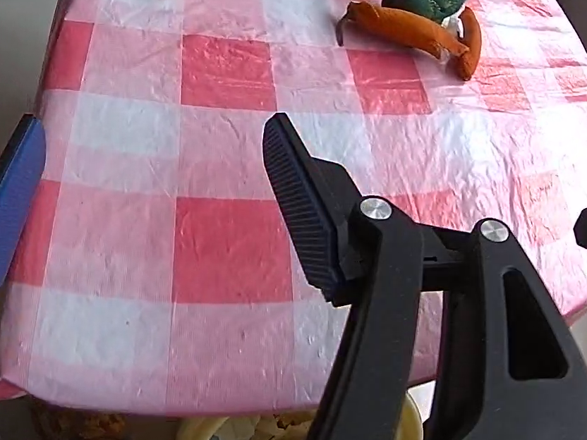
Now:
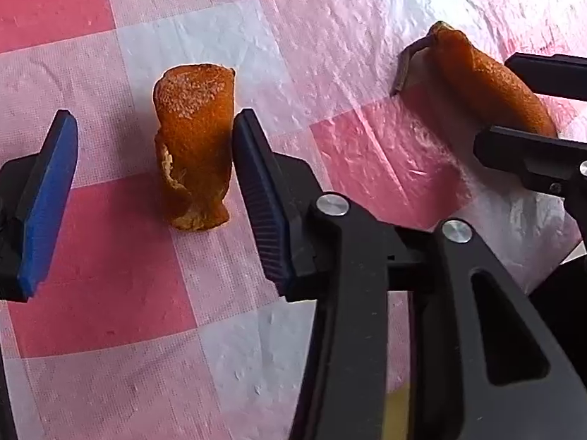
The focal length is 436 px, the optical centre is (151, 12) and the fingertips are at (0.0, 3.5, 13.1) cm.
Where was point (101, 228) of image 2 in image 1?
[250, 226]
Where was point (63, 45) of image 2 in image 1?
[244, 113]
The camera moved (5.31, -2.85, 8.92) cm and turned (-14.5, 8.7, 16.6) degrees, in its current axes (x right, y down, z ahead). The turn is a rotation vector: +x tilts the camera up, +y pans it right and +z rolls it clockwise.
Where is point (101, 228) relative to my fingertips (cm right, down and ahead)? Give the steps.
Same point in image 1: (250, 226)
Lens distortion: noticeable, but triangulation still works here
With the camera's turn undone = (250, 226) rotated by (14.5, -8.7, -16.6) degrees = (214, 76)
Shift in y = 76 - 228 = -152 px
Pixels from centre = 76 - 12 = 64 px
Depth = (focal length * move down - pixels from centre * move ahead) / shift = (436 * (-2.85) - 64 * 8.92) / (-152) = (-1242.6 - 570.88) / (-152) = -1813.48 / (-152) = 11.9 cm
Right of the camera ~ -1.5 cm
Down from the camera ~ 6.5 cm
Offset = (right, down, depth) - fingertips = (-1.5, 6.5, 11.9) - (0.0, 3.5, 13.1) = (-1.5, 3.0, -1.2) cm
Would the fingertips close on that exact spot? no
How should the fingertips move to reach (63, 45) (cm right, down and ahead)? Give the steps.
Same point in image 1: (244, 113)
Lens distortion: small
With the camera's turn undone = (244, 113) rotated by (14.5, -8.7, -16.6) degrees = (184, -19)
Shift in x = 184 - 63 = 121 px
Pixels from centre = 184 - 151 = 33 px
Depth = (focal length * move right - pixels from centre * move ahead) / shift = (436 * 5.31 - 33 * 8.92) / 121 = (2315.16 - 294.36) / 121 = 2020.8 / 121 = 16.7 cm
Right of the camera = (x - centre x) * depth / focal length = (63 - 151) * 16.7 / 436 = -3.4 cm
Down from the camera = (y - centre y) * depth / focal length = (45 - 12) * 16.7 / 436 = 1.3 cm
Offset = (right, down, depth) - fingertips = (-3.4, 1.3, 16.7) - (0.0, 3.5, 13.1) = (-3.4, -2.2, 3.6) cm
Would the fingertips close on that exact spot? no
